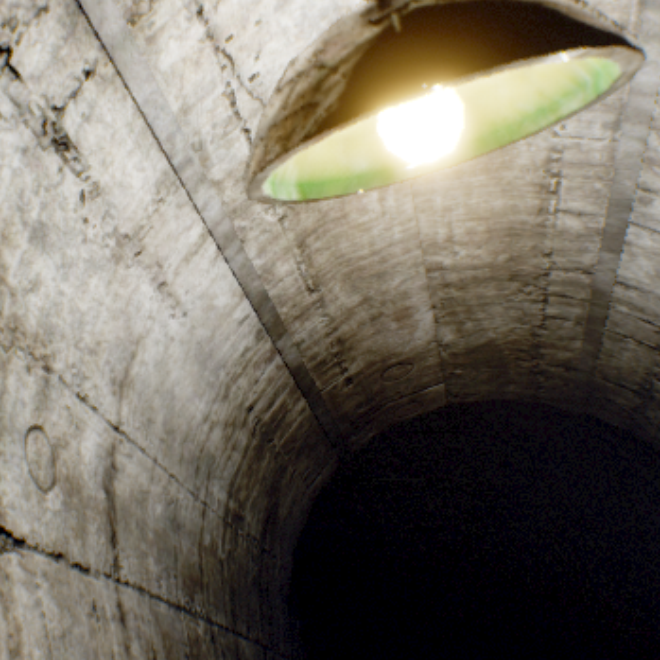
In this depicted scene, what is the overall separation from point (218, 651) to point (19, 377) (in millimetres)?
1167

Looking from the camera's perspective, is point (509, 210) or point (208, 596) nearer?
point (509, 210)

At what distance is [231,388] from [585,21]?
1.25 metres

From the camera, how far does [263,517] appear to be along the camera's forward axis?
2127mm

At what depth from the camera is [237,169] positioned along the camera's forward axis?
1.18m

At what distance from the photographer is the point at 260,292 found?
1457 mm

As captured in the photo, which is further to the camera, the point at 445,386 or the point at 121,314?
the point at 445,386

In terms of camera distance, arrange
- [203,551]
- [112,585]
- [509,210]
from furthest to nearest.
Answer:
[203,551] → [509,210] → [112,585]

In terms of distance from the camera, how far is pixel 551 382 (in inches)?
87.4

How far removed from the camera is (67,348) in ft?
3.59

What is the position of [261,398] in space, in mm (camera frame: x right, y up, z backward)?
(-207, -192, -1773)

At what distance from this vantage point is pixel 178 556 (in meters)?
1.59

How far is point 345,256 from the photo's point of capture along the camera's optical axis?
1.54 m

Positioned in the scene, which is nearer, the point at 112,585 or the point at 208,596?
the point at 112,585

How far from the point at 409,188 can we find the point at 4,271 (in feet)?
2.93

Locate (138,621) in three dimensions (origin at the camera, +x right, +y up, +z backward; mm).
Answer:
(-436, -648, -1377)

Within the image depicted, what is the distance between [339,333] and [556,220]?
639 mm

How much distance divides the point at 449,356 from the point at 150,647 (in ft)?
4.01

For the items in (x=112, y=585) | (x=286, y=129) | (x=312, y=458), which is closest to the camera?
(x=286, y=129)

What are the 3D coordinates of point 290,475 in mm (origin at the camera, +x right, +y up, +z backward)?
(-153, -500, -2176)

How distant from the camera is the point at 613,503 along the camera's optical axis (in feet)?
11.4

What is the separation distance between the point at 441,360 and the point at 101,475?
1215 mm

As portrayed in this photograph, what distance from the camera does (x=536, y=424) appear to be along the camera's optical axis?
3812mm
